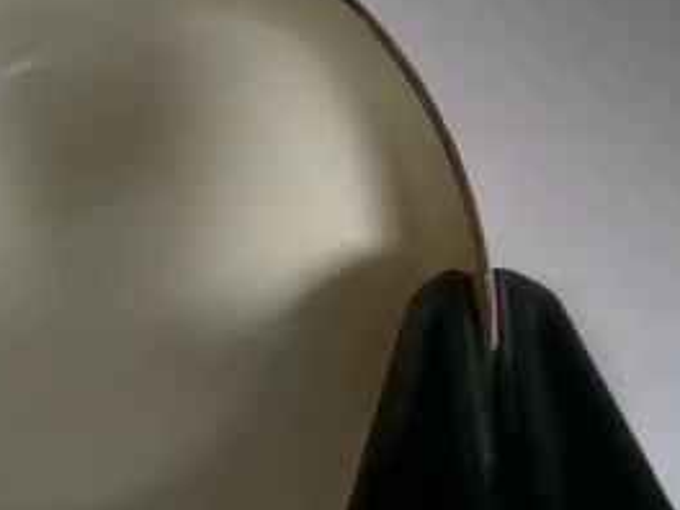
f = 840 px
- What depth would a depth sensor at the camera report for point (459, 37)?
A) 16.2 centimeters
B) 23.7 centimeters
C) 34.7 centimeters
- A
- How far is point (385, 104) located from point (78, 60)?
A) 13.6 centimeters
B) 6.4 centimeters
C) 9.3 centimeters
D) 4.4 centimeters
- B
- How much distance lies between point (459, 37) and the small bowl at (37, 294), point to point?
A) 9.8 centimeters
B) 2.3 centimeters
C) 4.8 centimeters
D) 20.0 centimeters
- A
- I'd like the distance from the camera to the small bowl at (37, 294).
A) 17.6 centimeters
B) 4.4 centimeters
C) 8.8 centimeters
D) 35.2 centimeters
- A
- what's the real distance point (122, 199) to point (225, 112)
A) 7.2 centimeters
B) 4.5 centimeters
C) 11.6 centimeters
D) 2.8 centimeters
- D
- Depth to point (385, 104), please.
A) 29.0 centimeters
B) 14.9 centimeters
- B
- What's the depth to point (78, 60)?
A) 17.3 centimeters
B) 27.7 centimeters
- A
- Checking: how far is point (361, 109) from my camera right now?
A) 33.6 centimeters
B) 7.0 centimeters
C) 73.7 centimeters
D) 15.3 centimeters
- D
